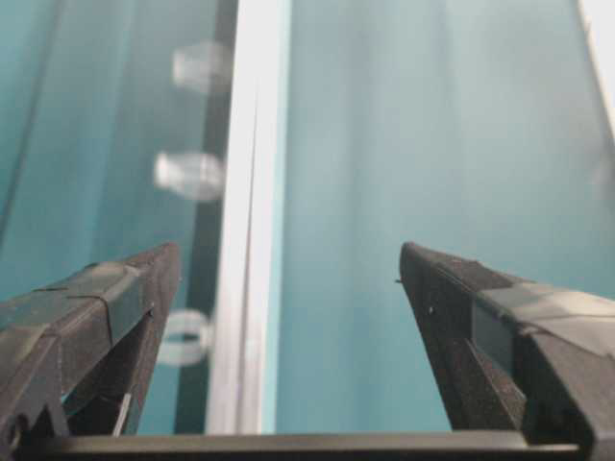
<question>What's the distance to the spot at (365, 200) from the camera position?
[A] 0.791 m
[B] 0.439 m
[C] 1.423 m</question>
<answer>[B]</answer>
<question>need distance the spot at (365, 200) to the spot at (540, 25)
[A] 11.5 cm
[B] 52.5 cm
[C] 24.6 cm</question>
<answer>[C]</answer>
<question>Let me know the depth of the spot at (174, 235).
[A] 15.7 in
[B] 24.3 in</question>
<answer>[A]</answer>
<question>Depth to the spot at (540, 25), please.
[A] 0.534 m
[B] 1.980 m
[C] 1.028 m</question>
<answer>[A]</answer>
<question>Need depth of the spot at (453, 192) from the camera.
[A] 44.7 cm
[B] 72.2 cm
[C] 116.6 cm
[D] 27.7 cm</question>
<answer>[A]</answer>
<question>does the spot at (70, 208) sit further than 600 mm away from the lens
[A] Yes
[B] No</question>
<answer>[B]</answer>
